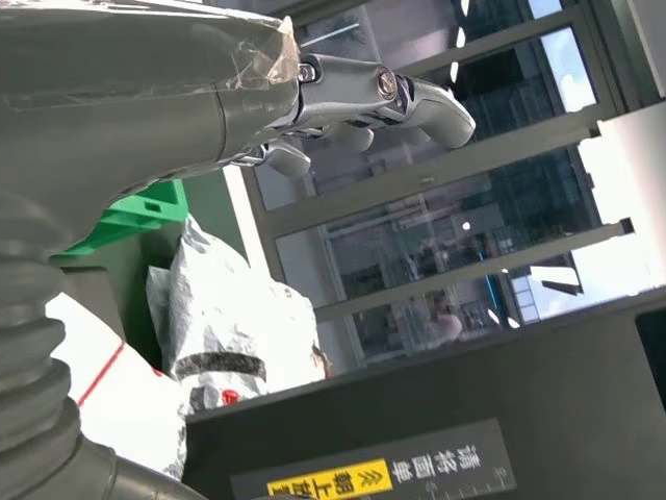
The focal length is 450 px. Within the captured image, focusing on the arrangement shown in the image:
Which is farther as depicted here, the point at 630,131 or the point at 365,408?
the point at 630,131

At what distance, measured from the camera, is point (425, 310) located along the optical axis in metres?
2.25

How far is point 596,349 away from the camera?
28.1cm

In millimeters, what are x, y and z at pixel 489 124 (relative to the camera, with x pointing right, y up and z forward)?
(787, 629, 2200)

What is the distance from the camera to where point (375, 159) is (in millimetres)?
2356

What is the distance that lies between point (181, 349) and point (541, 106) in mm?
2198

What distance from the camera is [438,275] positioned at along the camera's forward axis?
2239mm

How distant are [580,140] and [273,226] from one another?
5.279ft

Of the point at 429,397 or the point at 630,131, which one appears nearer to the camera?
the point at 429,397

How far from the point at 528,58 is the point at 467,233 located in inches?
36.12

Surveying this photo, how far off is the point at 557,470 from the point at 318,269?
6.984 ft

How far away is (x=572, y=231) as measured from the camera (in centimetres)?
208.3

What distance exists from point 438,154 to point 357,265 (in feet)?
2.31

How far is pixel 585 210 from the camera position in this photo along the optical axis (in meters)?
2.07

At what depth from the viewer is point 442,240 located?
2.24 metres

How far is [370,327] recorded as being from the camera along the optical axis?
2.33 m

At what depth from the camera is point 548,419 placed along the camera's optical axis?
0.29 meters

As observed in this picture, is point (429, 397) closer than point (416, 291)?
Yes

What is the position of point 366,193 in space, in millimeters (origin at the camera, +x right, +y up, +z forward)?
(180, 296, 2340)

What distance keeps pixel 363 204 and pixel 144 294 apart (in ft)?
6.22

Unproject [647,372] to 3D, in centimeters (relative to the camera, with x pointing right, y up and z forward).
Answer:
(20.3, -7.9, 27.3)
